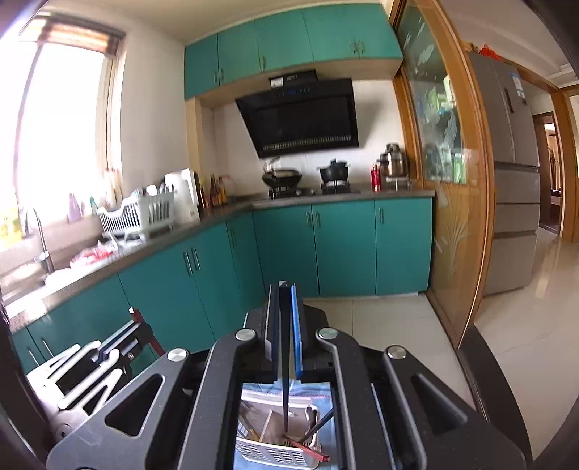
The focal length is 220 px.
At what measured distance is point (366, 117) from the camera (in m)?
1.70

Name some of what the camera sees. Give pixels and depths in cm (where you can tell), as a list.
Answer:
- metal spoon [311, 416]: 21.7 cm
- red chopstick [307, 450]
- wooden-framed glass door [445, 180]
- black chopstick [284, 362]

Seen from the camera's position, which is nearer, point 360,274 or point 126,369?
point 126,369

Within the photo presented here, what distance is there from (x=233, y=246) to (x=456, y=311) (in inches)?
54.58

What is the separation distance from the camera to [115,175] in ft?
3.36

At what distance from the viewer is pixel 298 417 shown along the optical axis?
245 millimetres

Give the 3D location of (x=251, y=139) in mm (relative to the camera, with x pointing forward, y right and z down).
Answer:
(1805, -310, -830)

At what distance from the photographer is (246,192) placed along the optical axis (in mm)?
2109

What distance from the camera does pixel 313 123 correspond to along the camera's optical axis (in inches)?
64.81

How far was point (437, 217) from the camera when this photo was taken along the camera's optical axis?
1270mm

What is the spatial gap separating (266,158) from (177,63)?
1.28 m

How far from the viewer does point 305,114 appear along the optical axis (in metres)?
1.59

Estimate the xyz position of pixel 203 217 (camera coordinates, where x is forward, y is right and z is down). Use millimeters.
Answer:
(1158, -457, -95)

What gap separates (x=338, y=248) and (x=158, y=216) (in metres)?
1.15

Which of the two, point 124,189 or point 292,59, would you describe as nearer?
point 124,189

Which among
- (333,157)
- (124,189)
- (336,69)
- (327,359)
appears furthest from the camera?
(333,157)

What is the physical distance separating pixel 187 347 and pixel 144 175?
1114 millimetres

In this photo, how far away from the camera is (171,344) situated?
2.382ft
